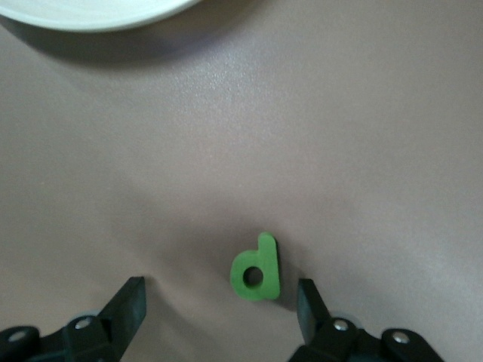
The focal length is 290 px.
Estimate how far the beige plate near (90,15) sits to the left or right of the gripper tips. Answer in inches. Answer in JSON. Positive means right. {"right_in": -2.4}
